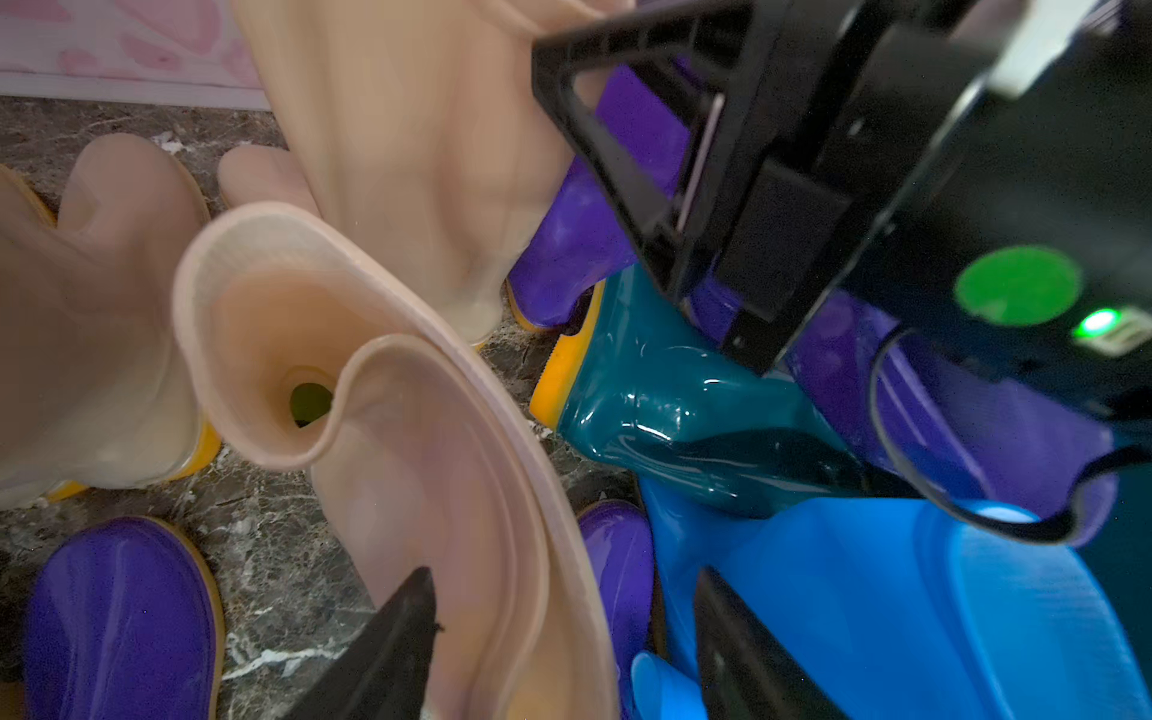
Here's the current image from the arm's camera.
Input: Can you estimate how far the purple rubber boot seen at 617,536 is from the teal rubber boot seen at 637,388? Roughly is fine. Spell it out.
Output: one hundred ten millimetres
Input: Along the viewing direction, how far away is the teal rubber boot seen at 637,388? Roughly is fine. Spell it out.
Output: three hundred twenty millimetres
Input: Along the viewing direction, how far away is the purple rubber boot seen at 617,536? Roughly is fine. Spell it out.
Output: three hundred seventeen millimetres
